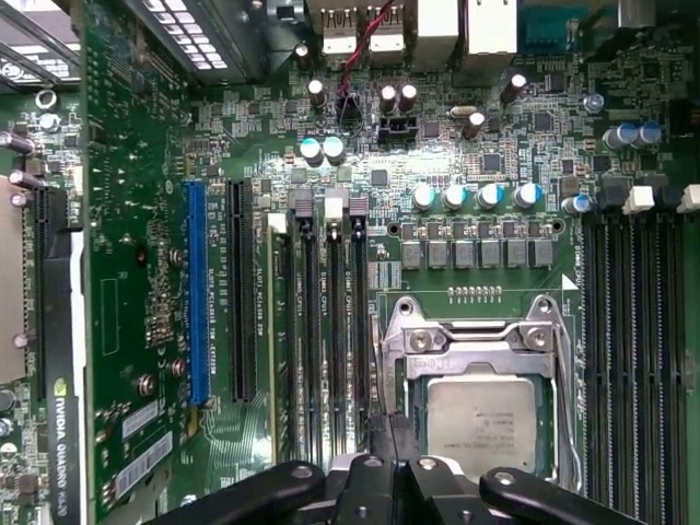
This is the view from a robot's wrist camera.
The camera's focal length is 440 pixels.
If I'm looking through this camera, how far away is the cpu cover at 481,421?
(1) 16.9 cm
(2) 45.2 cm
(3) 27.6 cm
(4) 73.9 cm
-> (1) 16.9 cm
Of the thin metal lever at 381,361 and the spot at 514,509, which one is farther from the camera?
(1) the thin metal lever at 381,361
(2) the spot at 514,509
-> (1) the thin metal lever at 381,361
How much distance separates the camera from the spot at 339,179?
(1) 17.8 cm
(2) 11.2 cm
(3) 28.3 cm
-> (1) 17.8 cm
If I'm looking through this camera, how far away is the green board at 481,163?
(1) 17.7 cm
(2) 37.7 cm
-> (1) 17.7 cm
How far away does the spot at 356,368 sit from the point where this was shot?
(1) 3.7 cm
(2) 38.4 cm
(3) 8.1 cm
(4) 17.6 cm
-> (4) 17.6 cm
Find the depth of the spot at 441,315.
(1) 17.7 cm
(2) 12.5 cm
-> (1) 17.7 cm
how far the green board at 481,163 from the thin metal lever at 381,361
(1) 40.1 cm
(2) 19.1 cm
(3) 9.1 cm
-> (3) 9.1 cm
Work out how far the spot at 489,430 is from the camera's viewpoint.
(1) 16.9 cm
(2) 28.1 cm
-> (1) 16.9 cm
